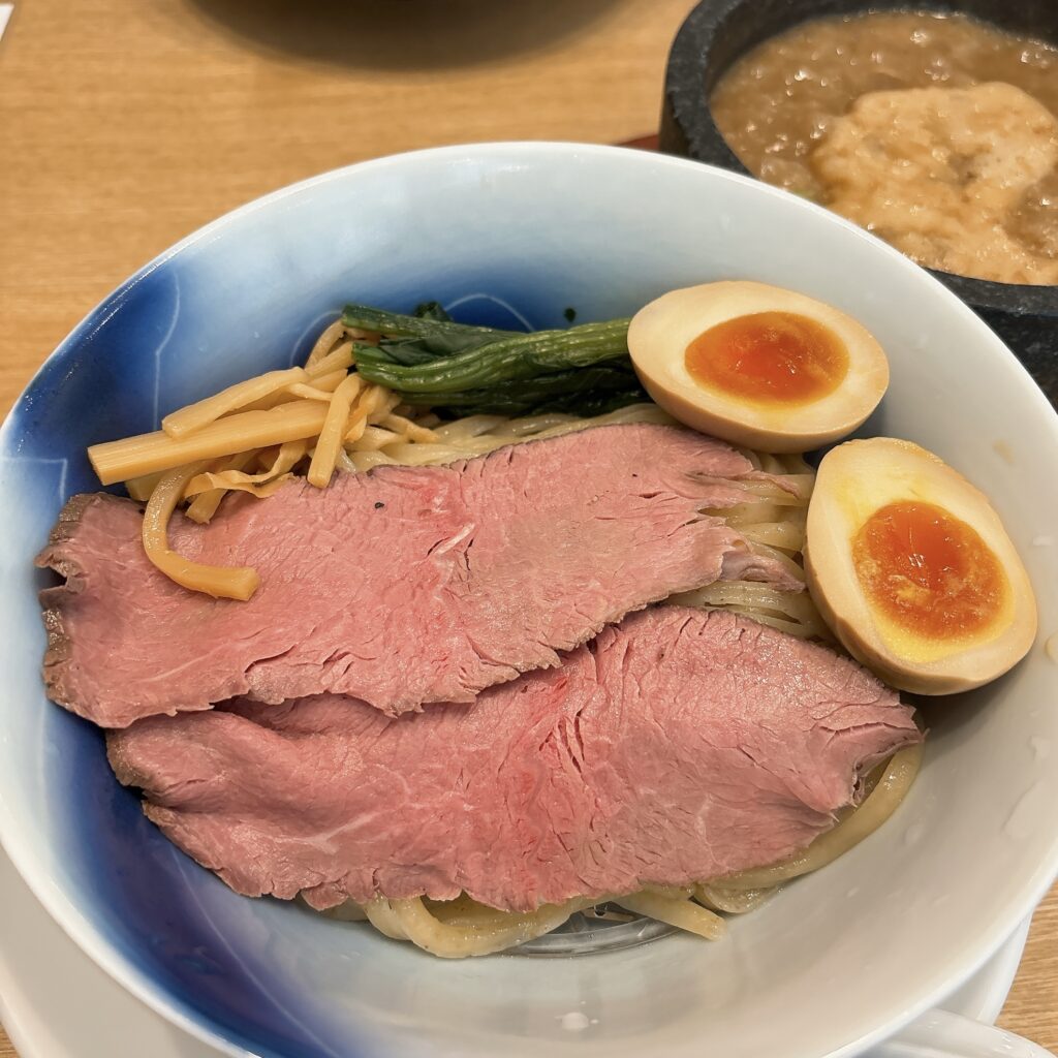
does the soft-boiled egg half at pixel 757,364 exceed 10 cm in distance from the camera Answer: Yes.
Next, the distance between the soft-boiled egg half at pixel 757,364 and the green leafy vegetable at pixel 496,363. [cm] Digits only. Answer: 5.8
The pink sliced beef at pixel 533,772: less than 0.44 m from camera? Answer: Yes.
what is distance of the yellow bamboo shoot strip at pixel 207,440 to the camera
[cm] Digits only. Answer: 28.5
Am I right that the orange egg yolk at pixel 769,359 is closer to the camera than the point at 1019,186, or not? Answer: Yes.
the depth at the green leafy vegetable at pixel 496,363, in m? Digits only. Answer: 0.309
